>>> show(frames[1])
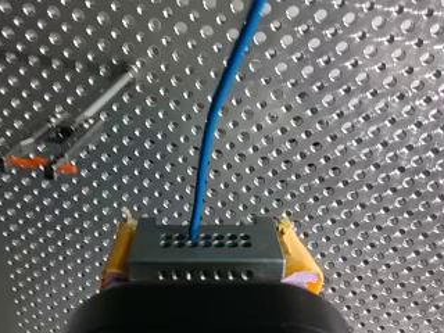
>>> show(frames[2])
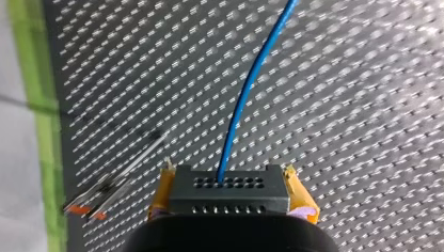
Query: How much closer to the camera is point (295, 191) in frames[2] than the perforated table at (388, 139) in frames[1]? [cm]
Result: 22.2 centimetres
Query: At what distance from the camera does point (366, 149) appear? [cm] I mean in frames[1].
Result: 34.8 centimetres
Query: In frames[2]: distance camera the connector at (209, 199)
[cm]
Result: 10.7 centimetres
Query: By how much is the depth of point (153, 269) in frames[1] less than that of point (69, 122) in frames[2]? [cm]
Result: 33.8 centimetres
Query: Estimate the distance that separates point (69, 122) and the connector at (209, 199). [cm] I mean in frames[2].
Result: 39.7 centimetres
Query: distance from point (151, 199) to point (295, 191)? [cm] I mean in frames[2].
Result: 36.8 centimetres
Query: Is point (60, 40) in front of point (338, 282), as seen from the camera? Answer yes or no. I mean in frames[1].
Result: yes
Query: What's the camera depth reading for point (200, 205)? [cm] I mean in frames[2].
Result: 10.8 centimetres
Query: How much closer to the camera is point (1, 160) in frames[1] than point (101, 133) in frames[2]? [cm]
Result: 24.2 centimetres
